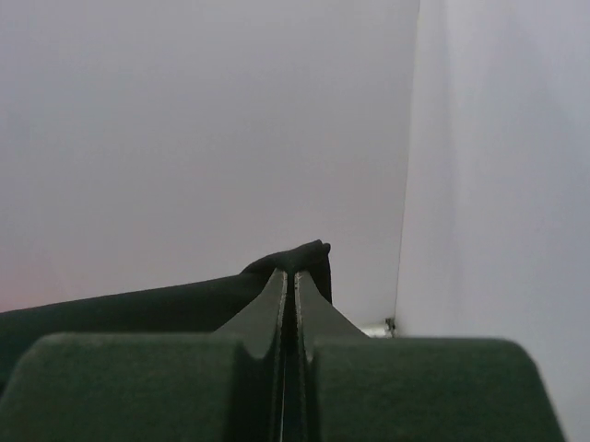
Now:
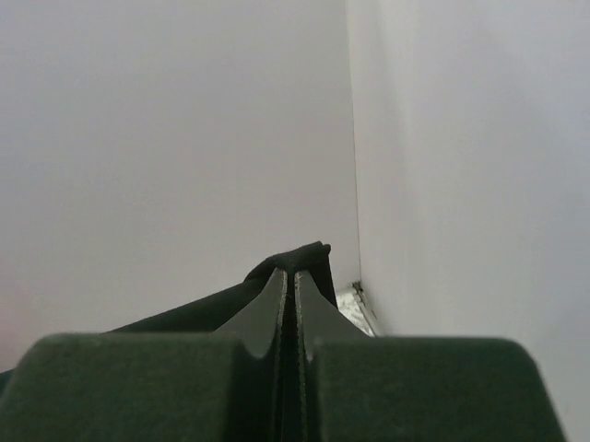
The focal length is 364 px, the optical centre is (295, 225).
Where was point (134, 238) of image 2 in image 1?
[190, 244]
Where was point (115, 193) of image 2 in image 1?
[182, 203]
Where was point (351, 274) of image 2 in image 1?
[385, 309]
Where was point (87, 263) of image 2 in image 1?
[145, 261]
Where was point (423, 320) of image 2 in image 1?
hidden
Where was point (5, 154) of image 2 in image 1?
[98, 157]
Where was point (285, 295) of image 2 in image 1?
on the gripper
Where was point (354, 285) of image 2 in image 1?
[387, 321]
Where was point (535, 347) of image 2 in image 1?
[566, 407]
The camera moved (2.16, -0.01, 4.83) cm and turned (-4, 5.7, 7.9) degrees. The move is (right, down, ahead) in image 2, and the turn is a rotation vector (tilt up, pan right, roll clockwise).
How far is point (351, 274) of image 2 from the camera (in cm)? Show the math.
Match in image 1: (385, 309)
Lens distortion: small
Without the rotation = (385, 309) rotated by (4, -5.7, -7.9) degrees = (355, 271)
Shift in x = 355 − 351 = 4 px, too small to triangulate
Depth by eye ≈ 95.0 cm
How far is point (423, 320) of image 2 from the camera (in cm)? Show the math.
Match in image 1: hidden, so can't triangulate
Depth by eye ≈ 62.1 cm
